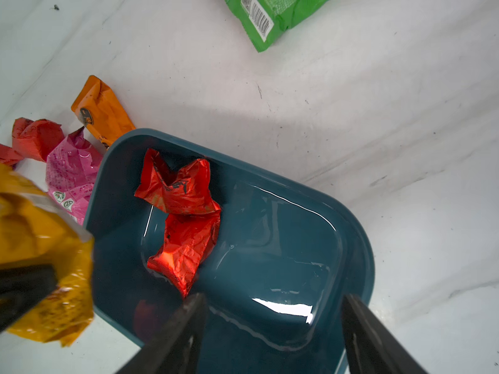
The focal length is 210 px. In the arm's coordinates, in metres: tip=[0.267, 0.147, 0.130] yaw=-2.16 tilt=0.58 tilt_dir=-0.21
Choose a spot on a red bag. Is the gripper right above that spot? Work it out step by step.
Red bag: at (191, 231)
Where the gripper would land: (303, 252)
Offset right in the image ≈ -0.107 m
Offset up in the image ≈ 0.018 m
Image right, in the arm's axes = (cos(yaw), sin(yaw)) = (cos(-2.16), sin(-2.16)) = (-0.556, -0.831)
Image up, in the arm's axes = (-sin(yaw), cos(yaw)) = (0.831, -0.556)
Move = offset right × image right + offset up × image up = -0.107 × (-0.556, -0.831) + 0.018 × (0.831, -0.556) = (0.074, 0.079) m
New position = tip + move = (0.267, 0.147) + (0.074, 0.079) = (0.341, 0.226) m
Length of the move = √(0.074² + 0.079²) = 0.108 m
Lined up (within 0.02 m)? 0.108 ≥ 0.02, so no
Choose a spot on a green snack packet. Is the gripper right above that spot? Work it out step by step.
Green snack packet: at (267, 17)
Where the gripper would land: (303, 252)
Offset right in the image ≈ -0.027 m
Offset up in the image ≈ 0.199 m
Image right, in the arm's axes = (cos(yaw), sin(yaw)) = (cos(-2.16), sin(-2.16)) = (-0.556, -0.831)
Image up, in the arm's axes = (-sin(yaw), cos(yaw)) = (0.831, -0.556)
Move = offset right × image right + offset up × image up = -0.027 × (-0.556, -0.831) + 0.199 × (0.831, -0.556) = (0.180, -0.088) m
New position = tip + move = (0.267, 0.147) + (0.180, -0.088) = (0.447, 0.059) m
Length of the move = √(0.180² + (-0.088)²) = 0.200 m
Lined up (within 0.02 m)? 0.200 ≥ 0.02, so no
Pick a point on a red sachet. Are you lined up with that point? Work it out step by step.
Red sachet: at (39, 135)
Where the gripper would land: (303, 252)
Offset right in the image ≈ -0.318 m
Offset up in the image ≈ 0.119 m
Image right, in the arm's axes = (cos(yaw), sin(yaw)) = (cos(-2.16), sin(-2.16)) = (-0.556, -0.831)
Image up, in the arm's axes = (-sin(yaw), cos(yaw)) = (0.831, -0.556)
Move = offset right × image right + offset up × image up = -0.318 × (-0.556, -0.831) + 0.119 × (0.831, -0.556) = (0.276, 0.198) m
New position = tip + move = (0.267, 0.147) + (0.276, 0.198) = (0.543, 0.345) m
Length of the move = √(0.276² + 0.198²) = 0.340 m
Lined up (within 0.02 m)? 0.340 ≥ 0.02, so no
